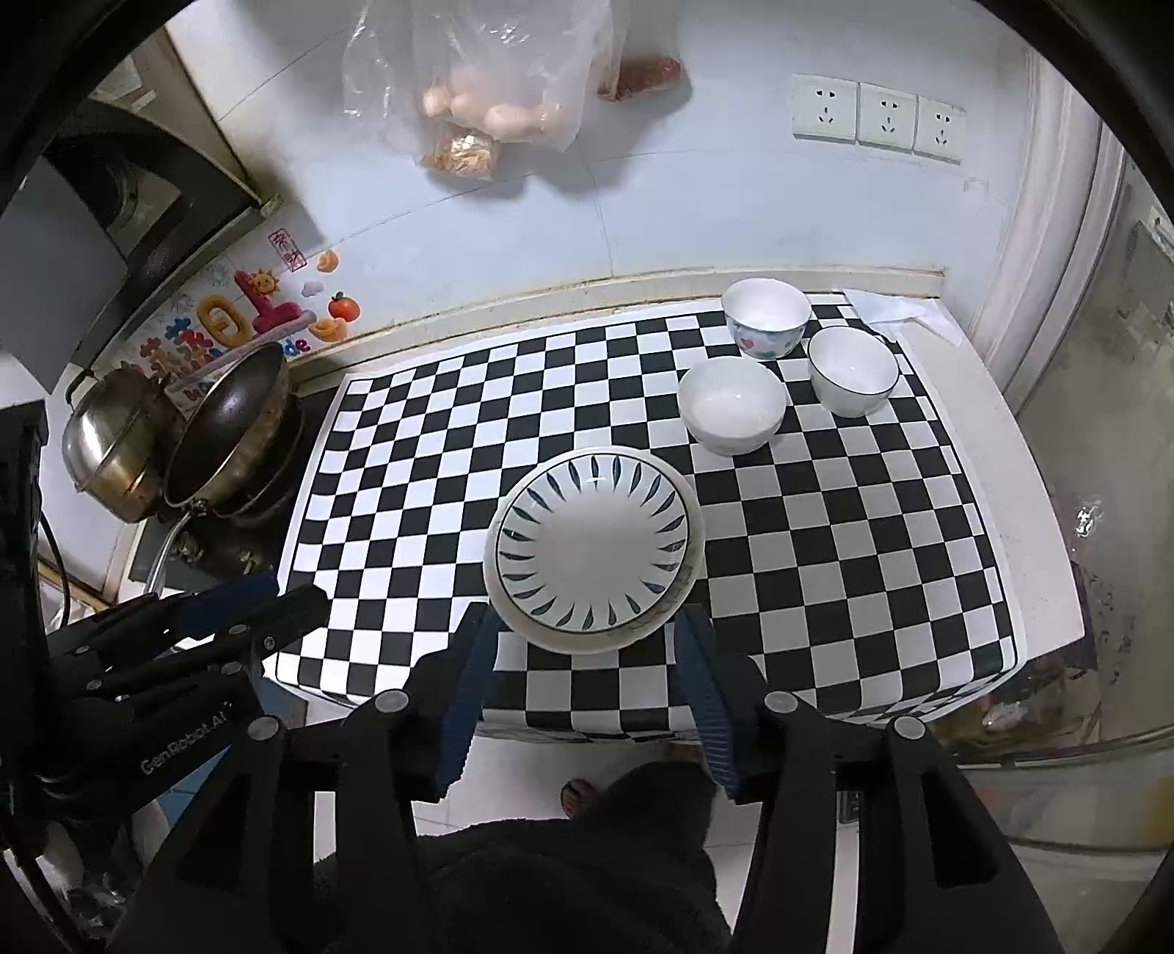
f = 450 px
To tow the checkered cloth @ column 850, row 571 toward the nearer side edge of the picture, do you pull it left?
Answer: no
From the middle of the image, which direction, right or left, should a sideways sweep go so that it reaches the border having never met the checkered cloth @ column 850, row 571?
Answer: left
